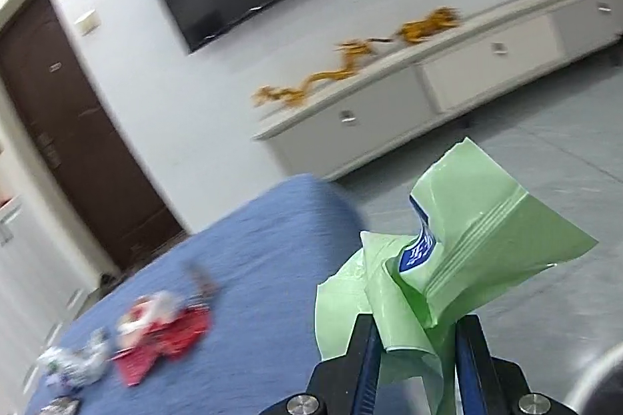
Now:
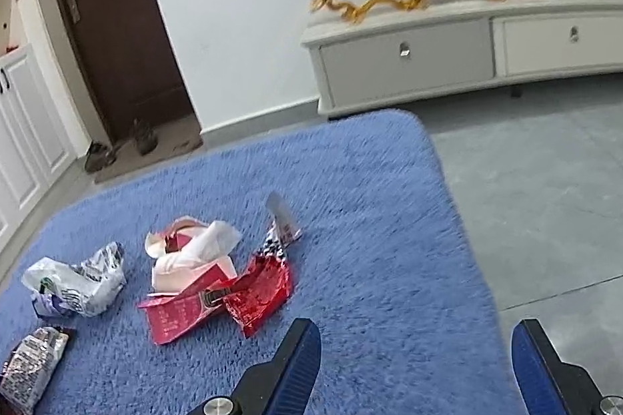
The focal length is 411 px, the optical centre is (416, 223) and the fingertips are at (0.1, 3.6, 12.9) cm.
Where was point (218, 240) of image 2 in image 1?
[165, 306]
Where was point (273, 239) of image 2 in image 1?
[197, 294]
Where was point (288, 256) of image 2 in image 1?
[210, 306]
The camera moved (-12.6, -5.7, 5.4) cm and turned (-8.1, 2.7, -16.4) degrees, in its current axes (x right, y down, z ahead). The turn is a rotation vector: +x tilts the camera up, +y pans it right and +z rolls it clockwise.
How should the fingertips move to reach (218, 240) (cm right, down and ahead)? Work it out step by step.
Same point in image 1: (165, 306)
Lens distortion: too large to triangulate
Estimated depth ≈ 29.0 cm
Right of the camera ≈ -15.2 cm
Down from the camera ≈ 1.3 cm
Offset = (right, down, depth) - fingertips = (-15.2, 1.3, 29.0) - (0.1, 3.6, 12.9) = (-15.3, -2.3, 16.1) cm
Would the fingertips close on that exact spot? no
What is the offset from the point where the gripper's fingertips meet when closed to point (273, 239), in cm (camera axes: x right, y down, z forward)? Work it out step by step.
Same point in image 1: (197, 294)
Lens distortion: too large to triangulate
Estimated depth ≈ 29.2 cm
Right of the camera ≈ -10.5 cm
Down from the camera ≈ 1.1 cm
Offset = (right, down, depth) - fingertips = (-10.5, 1.1, 29.2) - (0.1, 3.6, 12.9) = (-10.6, -2.5, 16.3) cm
Would the fingertips close on that exact spot? no
